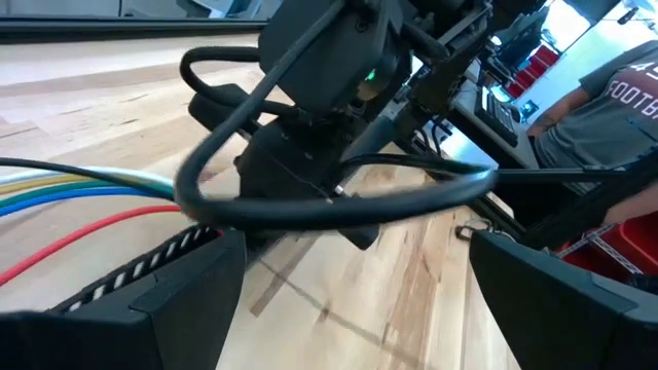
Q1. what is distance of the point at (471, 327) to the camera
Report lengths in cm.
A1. 43.0cm from the camera.

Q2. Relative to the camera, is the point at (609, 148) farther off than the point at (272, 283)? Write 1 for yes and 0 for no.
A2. 1

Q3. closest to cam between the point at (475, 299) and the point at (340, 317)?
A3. The point at (340, 317) sits closer.

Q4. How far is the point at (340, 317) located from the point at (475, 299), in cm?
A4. I get 24.8cm.

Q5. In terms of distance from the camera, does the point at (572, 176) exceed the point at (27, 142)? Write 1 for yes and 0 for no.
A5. 1

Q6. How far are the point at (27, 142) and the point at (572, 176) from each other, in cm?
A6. About 83.5cm.

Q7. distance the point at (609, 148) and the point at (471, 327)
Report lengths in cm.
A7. 130.1cm or so.

